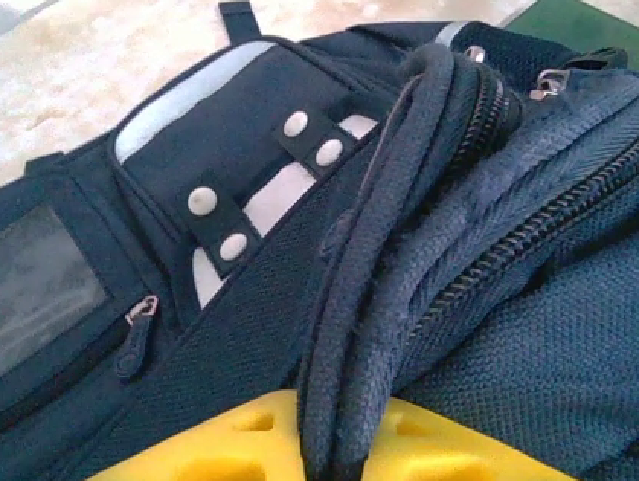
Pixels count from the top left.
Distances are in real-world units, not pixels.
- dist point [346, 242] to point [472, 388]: 0.032 metres
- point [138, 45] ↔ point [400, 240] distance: 0.432 metres
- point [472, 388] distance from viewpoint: 0.094 metres
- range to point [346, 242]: 0.084 metres
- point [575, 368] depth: 0.095 metres
